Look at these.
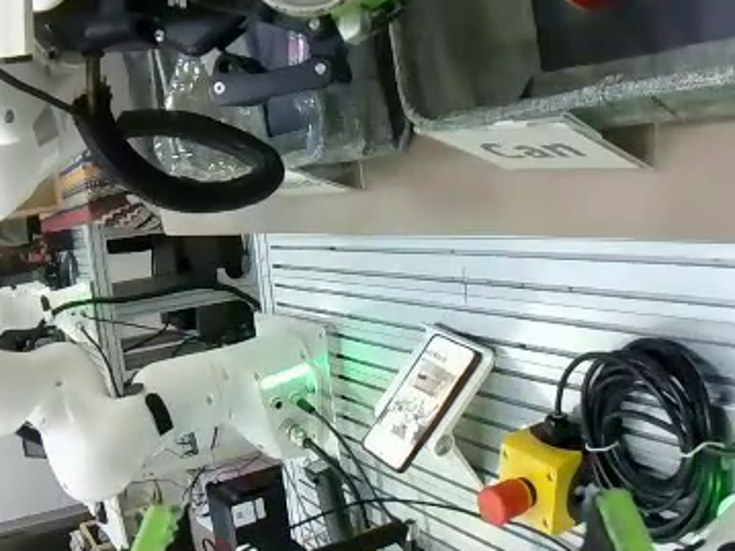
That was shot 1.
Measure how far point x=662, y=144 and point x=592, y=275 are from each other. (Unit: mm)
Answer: 245
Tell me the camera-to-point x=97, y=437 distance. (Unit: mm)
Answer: 899
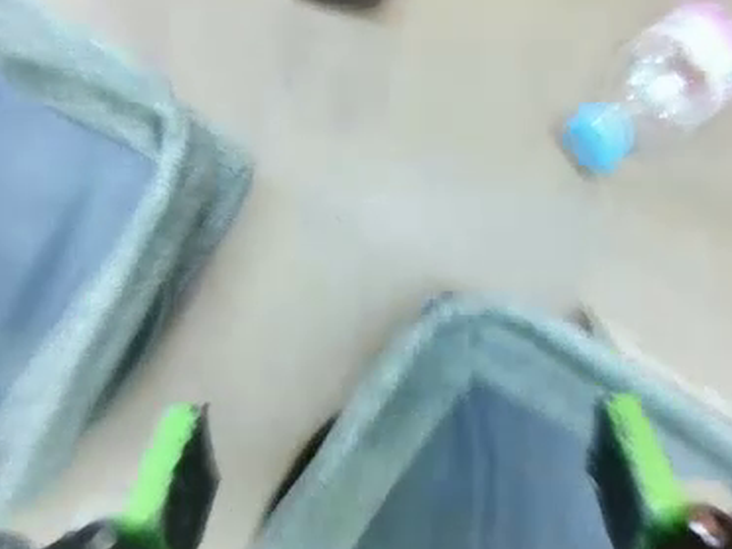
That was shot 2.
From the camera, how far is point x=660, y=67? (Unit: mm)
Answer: 350
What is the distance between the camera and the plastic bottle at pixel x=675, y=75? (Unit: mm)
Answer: 348
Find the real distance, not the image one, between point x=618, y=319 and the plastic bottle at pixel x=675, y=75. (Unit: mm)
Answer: 137
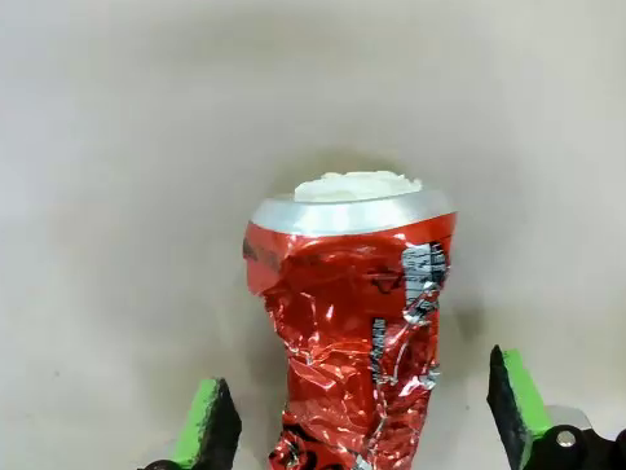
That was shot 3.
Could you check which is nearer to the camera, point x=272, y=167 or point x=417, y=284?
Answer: point x=417, y=284
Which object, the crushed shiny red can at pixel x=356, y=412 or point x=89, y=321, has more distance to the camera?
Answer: point x=89, y=321
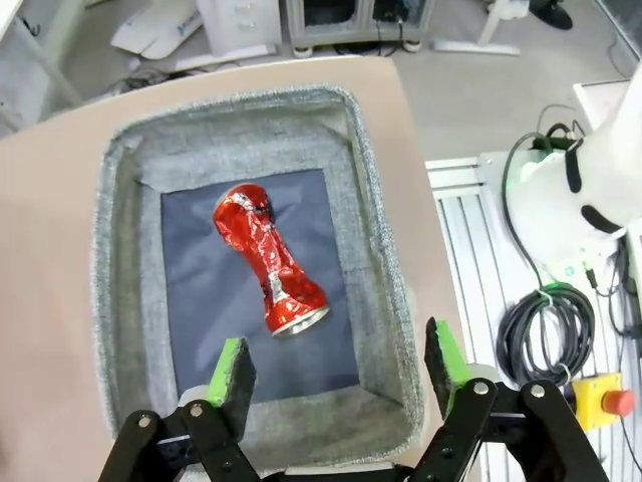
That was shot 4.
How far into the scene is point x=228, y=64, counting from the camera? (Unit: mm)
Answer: 1404
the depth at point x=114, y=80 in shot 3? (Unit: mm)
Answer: 136
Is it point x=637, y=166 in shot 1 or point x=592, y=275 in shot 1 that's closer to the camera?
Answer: point x=637, y=166 in shot 1
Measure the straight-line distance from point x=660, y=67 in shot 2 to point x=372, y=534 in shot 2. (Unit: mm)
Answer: 287
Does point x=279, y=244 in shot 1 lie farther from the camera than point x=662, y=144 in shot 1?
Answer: yes
